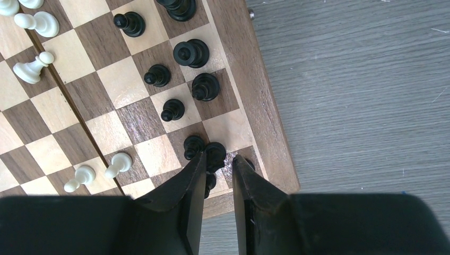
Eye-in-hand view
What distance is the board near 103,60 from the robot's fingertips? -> 10.7 centimetres
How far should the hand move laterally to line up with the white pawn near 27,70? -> Left 13.0 centimetres
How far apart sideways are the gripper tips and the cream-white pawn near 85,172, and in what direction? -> Left 11.0 centimetres
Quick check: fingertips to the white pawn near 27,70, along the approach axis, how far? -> 5.0 centimetres
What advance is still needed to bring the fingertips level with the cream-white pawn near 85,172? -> 1.2 centimetres
